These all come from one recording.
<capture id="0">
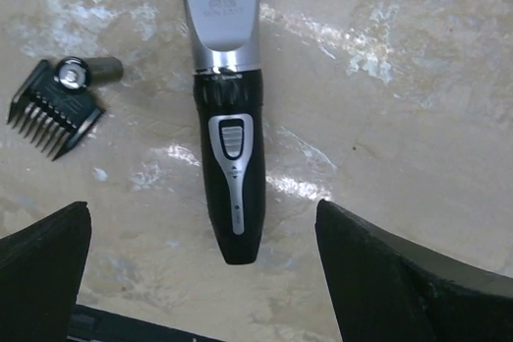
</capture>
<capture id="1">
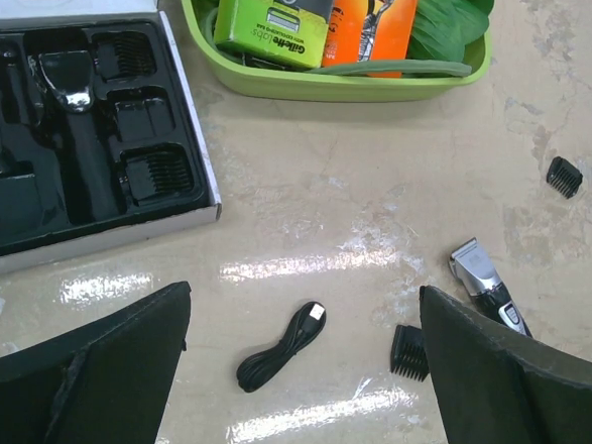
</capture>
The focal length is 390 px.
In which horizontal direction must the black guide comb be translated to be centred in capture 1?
left
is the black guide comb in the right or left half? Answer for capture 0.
left
